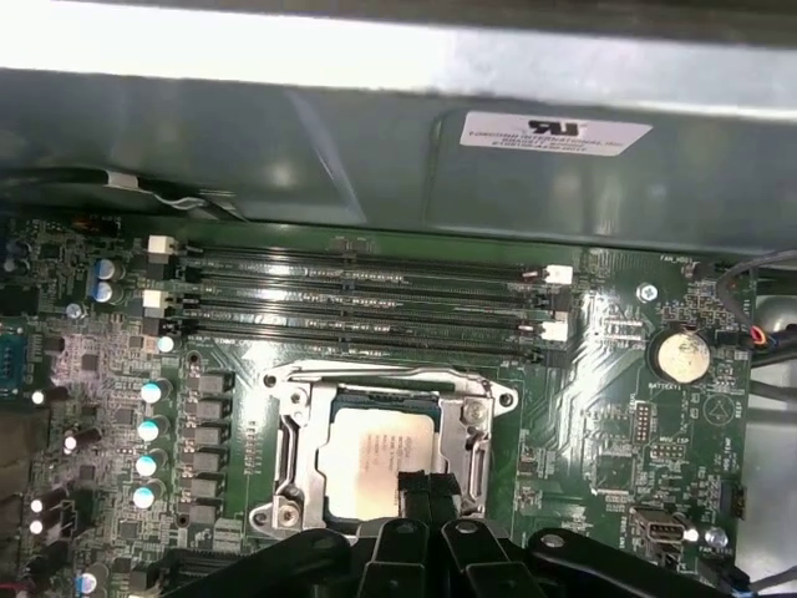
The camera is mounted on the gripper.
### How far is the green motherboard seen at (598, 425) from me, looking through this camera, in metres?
Approx. 0.197 metres.

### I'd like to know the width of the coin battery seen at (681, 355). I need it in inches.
Approx. 0.8 inches.

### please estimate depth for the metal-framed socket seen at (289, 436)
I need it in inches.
Approx. 7.7 inches.

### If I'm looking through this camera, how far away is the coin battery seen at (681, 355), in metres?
Approx. 0.190 metres.

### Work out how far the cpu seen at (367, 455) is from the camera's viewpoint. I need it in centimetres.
Approx. 19.1 centimetres.

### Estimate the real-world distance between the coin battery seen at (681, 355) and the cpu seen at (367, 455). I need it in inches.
Approx. 5.0 inches.

